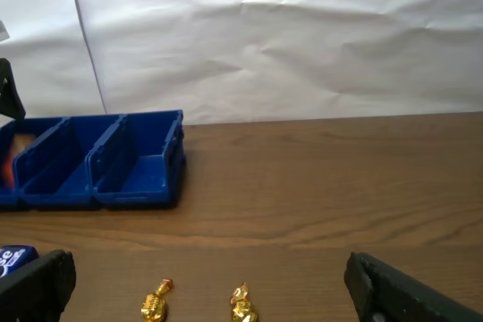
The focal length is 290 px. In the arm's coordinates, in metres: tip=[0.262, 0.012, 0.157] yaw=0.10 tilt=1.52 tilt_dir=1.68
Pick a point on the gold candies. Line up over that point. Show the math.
Gold candies: pixel (155, 307)
Where the gripper would land: below the picture
Offset right in the picture ≈ -0.067 m
Offset up in the picture ≈ 0.085 m
Picture right, in the arm's axes = (cos(yaw), sin(yaw)) = (cos(0.10), sin(0.10)) = (0.995, 0.100)
Picture up, in the arm's axes = (-sin(yaw), cos(yaw)) = (-0.100, 0.995)
Move = offset right * picture right + offset up * picture up = -0.067 * (0.995, 0.100) + 0.085 * (-0.100, 0.995) = (-0.075, 0.078) m
New position = tip + move = (0.262, 0.012) + (-0.075, 0.078) = (0.187, 0.090) m
Distance to move = sqrt((-0.075)^2 + 0.078^2) = 0.108 m
Already lined up (within 0.02 m)? 0.108 >= 0.02, so no
